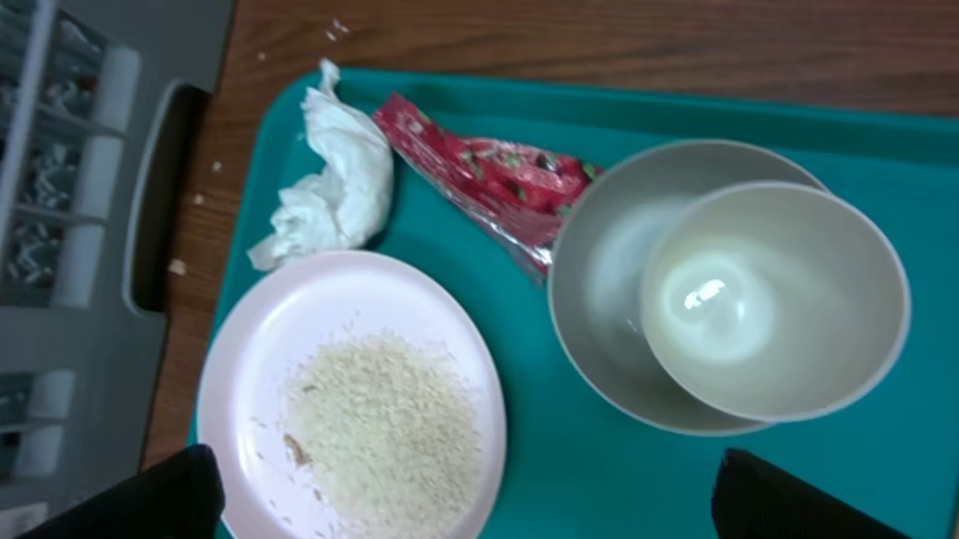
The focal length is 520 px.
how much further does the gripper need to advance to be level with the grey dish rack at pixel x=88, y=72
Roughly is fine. 24 centimetres
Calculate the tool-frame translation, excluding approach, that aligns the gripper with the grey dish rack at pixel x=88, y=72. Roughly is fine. left: 21 centimetres and up: 6 centimetres
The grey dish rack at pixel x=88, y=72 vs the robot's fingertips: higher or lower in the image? higher
